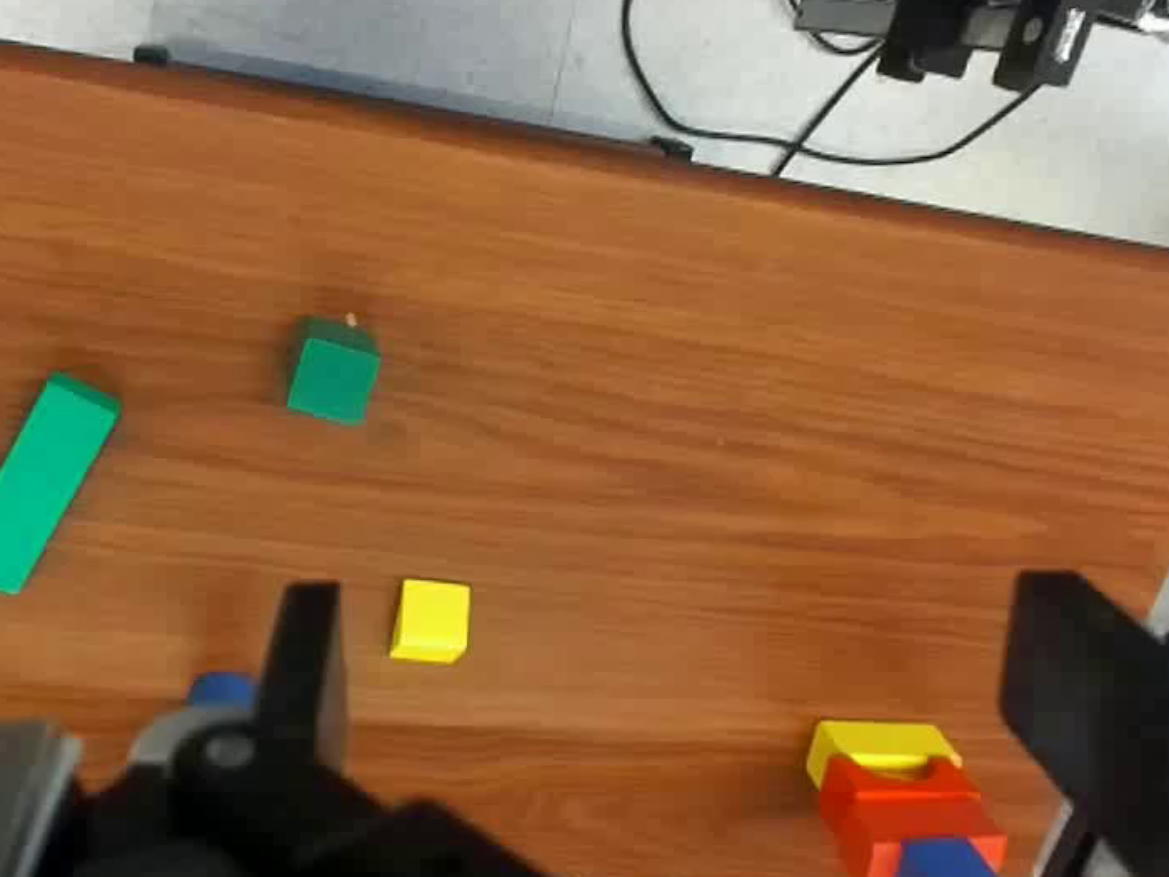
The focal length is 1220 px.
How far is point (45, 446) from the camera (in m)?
0.47
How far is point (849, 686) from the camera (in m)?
0.59
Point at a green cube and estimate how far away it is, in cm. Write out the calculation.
Pixel: (336, 349)
Endpoints: (325, 417), (343, 323)
Apparent size = √((343 − 325)² + (417 − 323)²) = 96 px
Actual size ≈ 3.6 cm
Depth = focal length × actual size / apparent size = 1220 × 3.6 / 96 = 45.8 cm
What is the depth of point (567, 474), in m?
0.52
